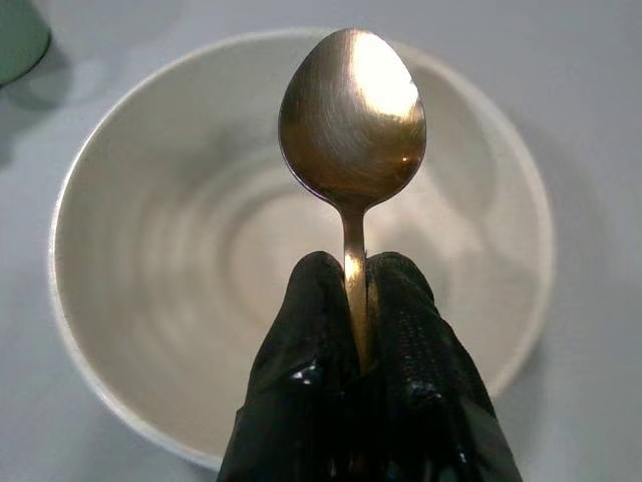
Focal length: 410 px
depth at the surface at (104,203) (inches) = 6
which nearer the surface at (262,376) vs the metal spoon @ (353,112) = surface at (262,376)
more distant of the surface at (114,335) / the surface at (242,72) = surface at (242,72)
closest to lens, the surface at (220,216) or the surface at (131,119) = surface at (131,119)
